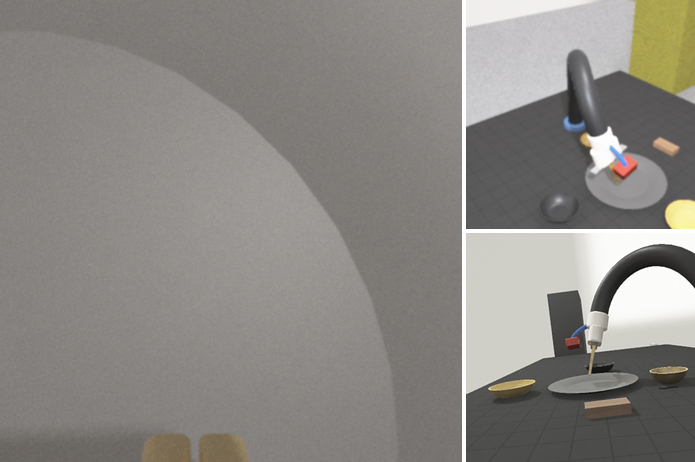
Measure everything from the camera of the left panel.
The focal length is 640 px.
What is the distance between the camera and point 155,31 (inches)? 4.2 inches, roughly.
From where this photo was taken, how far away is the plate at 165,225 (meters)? 0.110 meters, roughly.
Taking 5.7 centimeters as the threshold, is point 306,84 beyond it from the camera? yes
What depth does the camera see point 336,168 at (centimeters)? I'd estimate 10.3 centimeters.
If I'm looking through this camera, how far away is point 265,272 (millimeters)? Roughly 108 millimeters.
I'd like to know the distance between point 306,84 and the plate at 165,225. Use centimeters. Somewhere around 3.3 centimeters.
